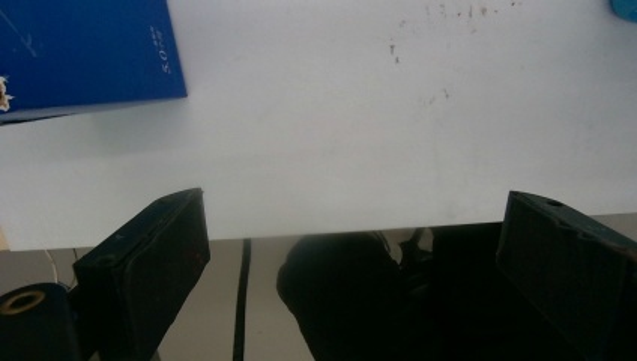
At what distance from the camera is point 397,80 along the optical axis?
10.92 inches

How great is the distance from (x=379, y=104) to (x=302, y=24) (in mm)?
92

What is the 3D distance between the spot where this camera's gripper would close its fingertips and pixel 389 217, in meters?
0.21

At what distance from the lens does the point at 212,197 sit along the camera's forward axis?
316mm

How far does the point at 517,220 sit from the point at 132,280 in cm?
9.1

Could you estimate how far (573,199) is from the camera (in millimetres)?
302

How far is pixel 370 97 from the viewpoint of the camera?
28.2 cm

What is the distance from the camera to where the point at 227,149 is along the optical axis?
30.1 centimetres

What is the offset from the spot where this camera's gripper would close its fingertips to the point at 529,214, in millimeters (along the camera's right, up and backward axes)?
(43, -1, 32)

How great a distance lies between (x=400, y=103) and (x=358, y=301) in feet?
0.82

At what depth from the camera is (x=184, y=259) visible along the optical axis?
0.263ft

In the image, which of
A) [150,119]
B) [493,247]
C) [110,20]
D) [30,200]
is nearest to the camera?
[110,20]

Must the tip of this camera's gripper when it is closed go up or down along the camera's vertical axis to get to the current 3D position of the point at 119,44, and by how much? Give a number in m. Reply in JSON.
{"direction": "up", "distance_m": 0.093}

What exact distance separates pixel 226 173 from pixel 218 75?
3.47 inches

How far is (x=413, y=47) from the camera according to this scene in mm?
269

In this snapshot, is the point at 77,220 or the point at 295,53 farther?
the point at 77,220

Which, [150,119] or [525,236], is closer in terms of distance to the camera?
[525,236]

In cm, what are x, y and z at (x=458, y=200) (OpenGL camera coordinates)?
(13.2, -1.9, -30.7)

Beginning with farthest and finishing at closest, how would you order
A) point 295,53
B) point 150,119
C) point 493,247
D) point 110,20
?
point 493,247 → point 150,119 → point 295,53 → point 110,20

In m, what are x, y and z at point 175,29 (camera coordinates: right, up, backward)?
(-0.121, 0.127, -0.272)

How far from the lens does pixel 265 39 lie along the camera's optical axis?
272mm

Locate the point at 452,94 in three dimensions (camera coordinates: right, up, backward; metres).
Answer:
(0.115, 0.074, -0.279)

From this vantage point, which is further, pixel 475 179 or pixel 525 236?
pixel 475 179

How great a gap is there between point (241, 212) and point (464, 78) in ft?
0.77

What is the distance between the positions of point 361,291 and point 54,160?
359 mm

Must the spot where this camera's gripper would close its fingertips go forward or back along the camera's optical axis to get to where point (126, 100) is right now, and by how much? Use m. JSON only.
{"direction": "forward", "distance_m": 0.090}

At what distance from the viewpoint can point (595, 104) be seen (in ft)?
0.91
